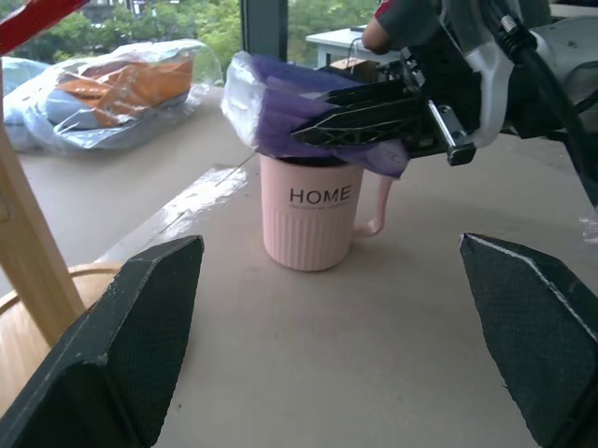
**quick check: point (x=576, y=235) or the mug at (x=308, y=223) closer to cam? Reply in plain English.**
The mug at (x=308, y=223) is closer.

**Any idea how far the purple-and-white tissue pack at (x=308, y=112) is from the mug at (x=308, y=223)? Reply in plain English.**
Roughly 89 mm in a straight line.

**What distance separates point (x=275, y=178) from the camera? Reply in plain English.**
Depth: 248 mm.

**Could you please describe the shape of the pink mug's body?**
Roughly cylindrical

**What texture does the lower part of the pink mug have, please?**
Vertical ridges

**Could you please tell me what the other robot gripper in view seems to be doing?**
Handling a purple and white package at the mug

